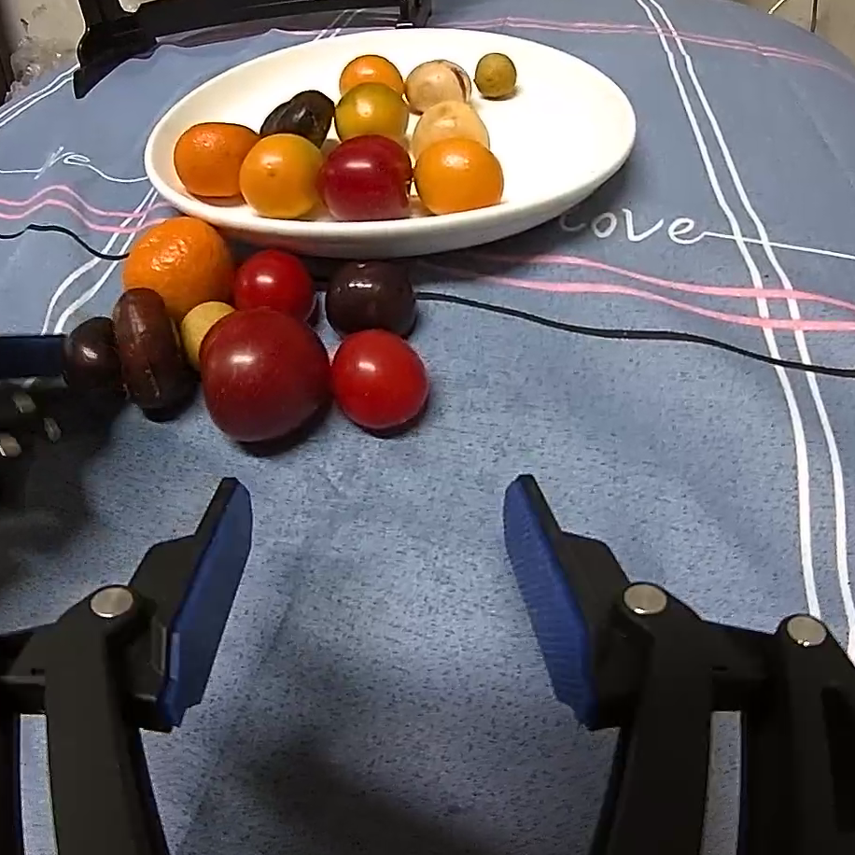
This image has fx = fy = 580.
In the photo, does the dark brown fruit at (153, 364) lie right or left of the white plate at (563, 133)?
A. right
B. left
B. left

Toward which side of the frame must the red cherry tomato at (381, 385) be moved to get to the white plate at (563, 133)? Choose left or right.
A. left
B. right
B. right

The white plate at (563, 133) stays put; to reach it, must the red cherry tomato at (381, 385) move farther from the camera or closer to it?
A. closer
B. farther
B. farther

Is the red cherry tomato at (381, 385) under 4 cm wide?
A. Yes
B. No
A. Yes

